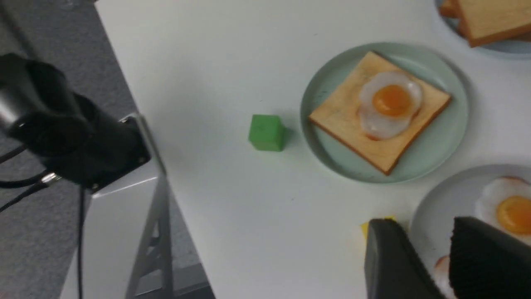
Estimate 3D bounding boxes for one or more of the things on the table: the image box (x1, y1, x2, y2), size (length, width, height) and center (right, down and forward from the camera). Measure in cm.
1. light green plate: [300, 43, 469, 184]; [18.6, 17.5, 1.8]; [13.6, -4.7, 44.9] cm
2. green cube: [248, 115, 285, 152]; [3.7, 3.6, 3.5]; [0.5, -1.8, 46.9] cm

